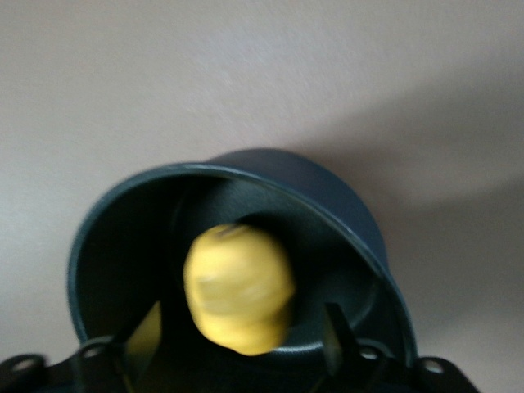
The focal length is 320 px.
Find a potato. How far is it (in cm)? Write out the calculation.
Position in the image: (239, 288)
Opposite edges: (225, 346), (250, 226)
Span in pixels = √((250 - 225)² + (346 - 226)²) = 123 px
Physical span ≈ 6.7 cm
Depth = focal length × physical span / span in pixels = 320 × 6.7 / 123 = 17.4 cm
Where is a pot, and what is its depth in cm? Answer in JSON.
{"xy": [361, 237], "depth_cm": 11.5}
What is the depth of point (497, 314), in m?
0.19
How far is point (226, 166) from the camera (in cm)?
12.2
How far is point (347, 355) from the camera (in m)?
0.11
